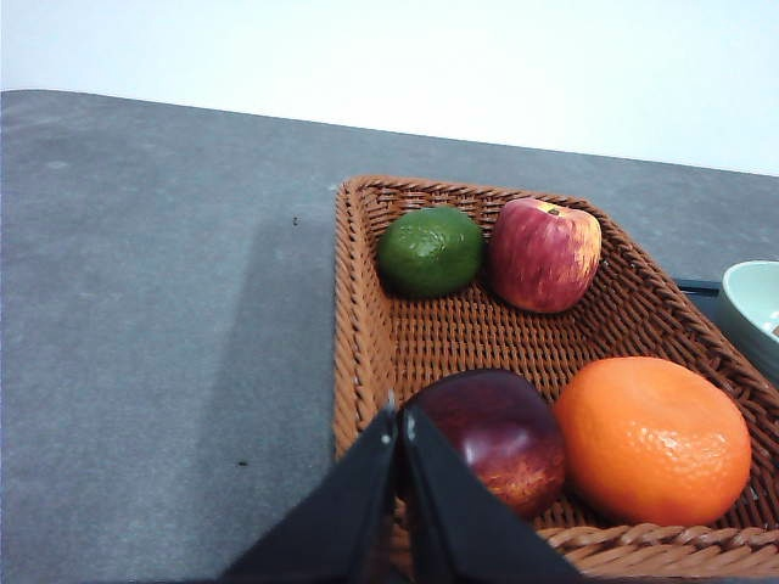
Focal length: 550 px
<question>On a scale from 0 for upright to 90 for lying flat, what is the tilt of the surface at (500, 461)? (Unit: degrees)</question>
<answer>53</answer>
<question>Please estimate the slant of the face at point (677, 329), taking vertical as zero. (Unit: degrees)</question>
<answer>27</answer>
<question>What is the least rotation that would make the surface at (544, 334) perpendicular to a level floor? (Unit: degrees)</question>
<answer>88</answer>
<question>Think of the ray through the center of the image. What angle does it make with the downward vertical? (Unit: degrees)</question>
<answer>58</answer>
